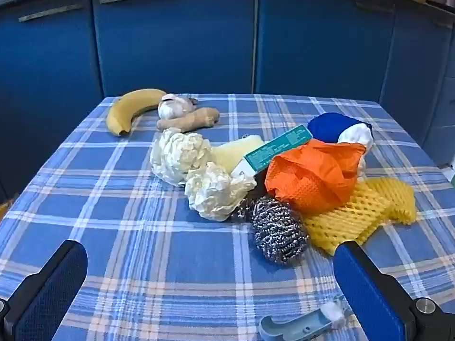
(1) The worktop seen at <144, 309>: which way does the steel scourer seen at <277, 230> have to move to get there, right or left?
Solution: left
(2) I'm trying to figure out the layout here. Is the steel scourer seen at <277, 230> on the left or the right of the banana seen at <132, 109> in the photo?
Solution: right
(3) Which side of the image would the worktop seen at <144, 309> move toward on its way to the teal carton seen at <275, 152>, the left or the right?
Solution: right
(4) To get the steel scourer seen at <277, 230> over to the banana seen at <132, 109>, would it have to move closer to the camera or farther from the camera?
Solution: farther
